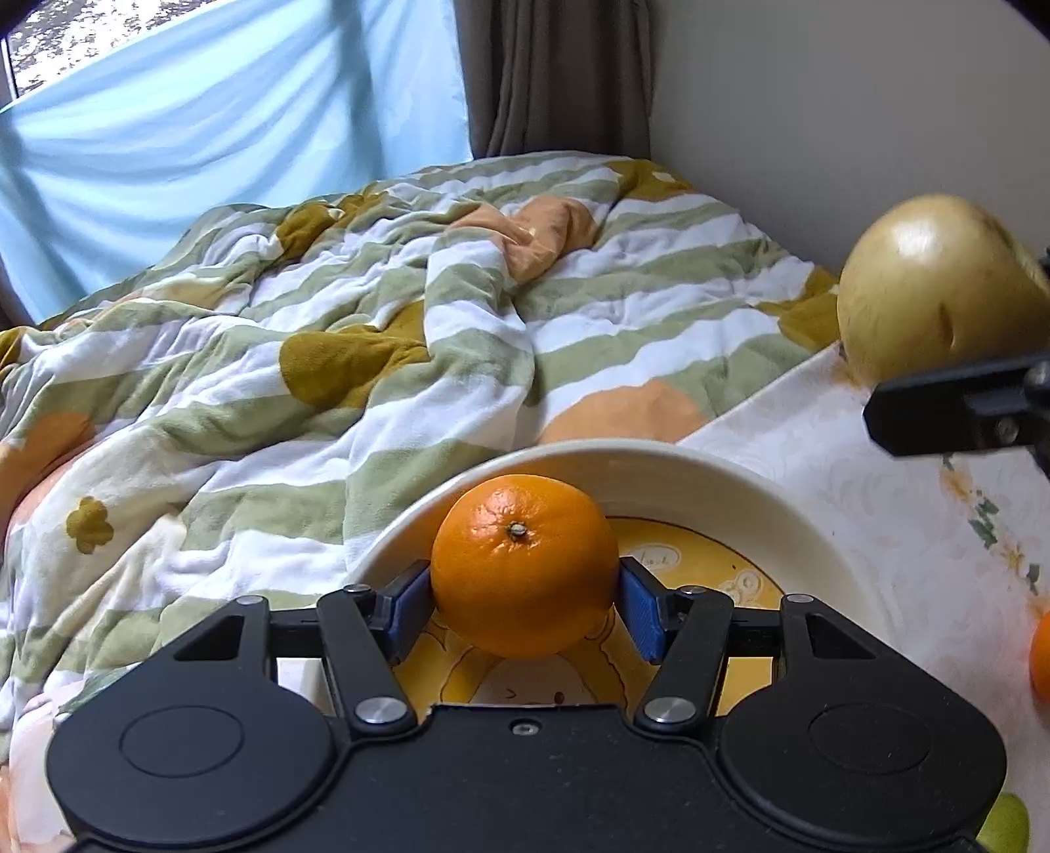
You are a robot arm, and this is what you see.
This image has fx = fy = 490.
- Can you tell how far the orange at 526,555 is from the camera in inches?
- 4.8 in
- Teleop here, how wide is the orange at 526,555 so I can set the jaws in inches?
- 2.0 in
